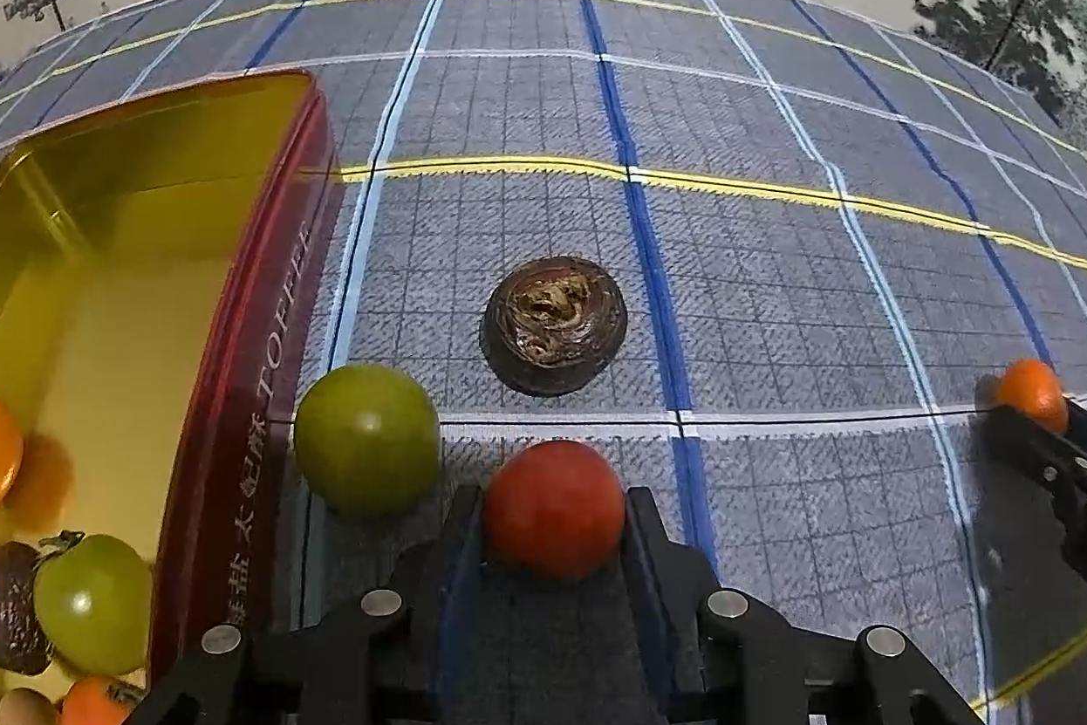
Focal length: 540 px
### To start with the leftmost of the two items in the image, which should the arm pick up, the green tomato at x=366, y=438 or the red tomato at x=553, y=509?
the green tomato

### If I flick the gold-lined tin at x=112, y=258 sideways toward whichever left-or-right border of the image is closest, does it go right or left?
left

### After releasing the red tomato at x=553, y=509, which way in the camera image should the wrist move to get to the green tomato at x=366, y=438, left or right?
left

